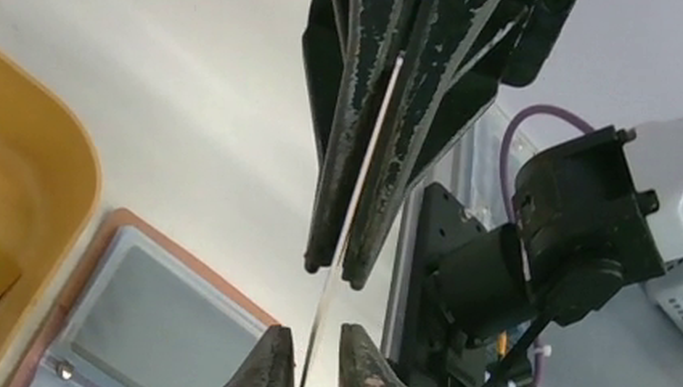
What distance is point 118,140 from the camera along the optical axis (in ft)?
1.091

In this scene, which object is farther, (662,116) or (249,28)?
(662,116)

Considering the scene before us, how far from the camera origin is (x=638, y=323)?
722mm

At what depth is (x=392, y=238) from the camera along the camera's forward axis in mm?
471

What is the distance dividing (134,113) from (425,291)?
210mm

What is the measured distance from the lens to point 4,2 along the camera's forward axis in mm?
323

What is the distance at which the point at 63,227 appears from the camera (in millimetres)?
259

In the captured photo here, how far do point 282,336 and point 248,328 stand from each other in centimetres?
18.8

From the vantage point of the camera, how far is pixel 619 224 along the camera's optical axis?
36.0cm

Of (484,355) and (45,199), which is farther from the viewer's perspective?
(484,355)

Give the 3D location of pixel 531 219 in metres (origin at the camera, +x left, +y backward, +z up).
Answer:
(-0.108, -0.401, -0.015)

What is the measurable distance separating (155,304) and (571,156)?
24.6 centimetres

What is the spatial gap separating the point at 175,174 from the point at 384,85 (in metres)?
0.238

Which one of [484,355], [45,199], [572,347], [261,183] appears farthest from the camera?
[572,347]

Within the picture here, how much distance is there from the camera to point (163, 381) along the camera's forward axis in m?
0.269

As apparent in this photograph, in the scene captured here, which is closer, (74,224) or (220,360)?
(74,224)

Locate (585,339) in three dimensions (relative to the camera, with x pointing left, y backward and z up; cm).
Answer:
(-21.6, -61.0, -13.0)

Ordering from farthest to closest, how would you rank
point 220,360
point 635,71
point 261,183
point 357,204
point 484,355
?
1. point 635,71
2. point 484,355
3. point 261,183
4. point 220,360
5. point 357,204

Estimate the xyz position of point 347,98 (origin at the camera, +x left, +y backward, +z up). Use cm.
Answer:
(-0.1, -12.8, 1.7)

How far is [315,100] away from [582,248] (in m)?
0.255

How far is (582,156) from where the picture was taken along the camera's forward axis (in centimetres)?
39.5

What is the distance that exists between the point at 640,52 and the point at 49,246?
0.586m

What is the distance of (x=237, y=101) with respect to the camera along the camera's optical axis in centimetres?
41.3
